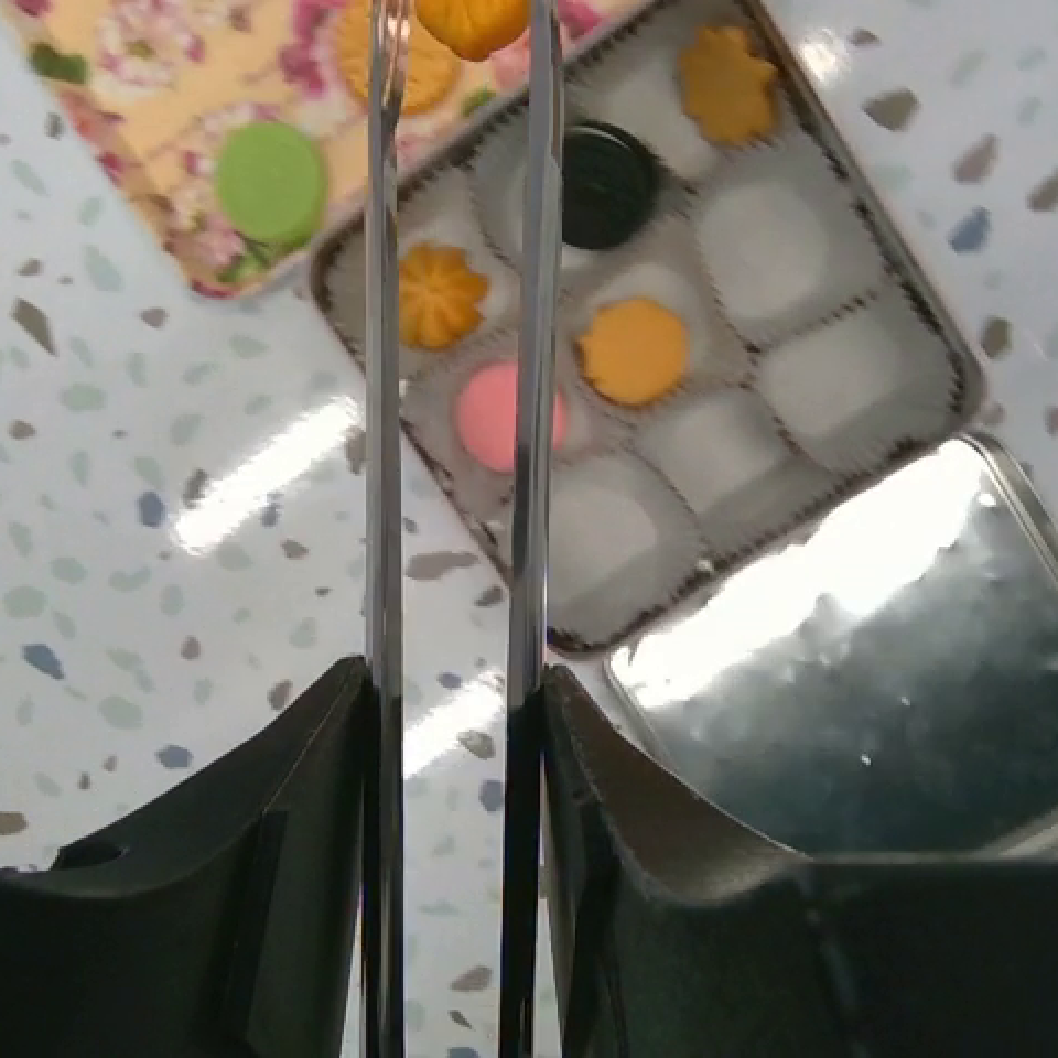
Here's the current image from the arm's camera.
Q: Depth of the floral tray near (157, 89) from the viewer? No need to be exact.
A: 340 mm
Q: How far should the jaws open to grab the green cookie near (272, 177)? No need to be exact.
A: 45 mm
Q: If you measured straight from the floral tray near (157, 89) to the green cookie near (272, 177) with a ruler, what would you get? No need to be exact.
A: 60 mm
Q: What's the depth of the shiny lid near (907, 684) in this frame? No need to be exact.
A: 363 mm
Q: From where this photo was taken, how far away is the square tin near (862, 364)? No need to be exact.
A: 337 mm
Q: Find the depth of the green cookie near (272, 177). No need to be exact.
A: 337 mm
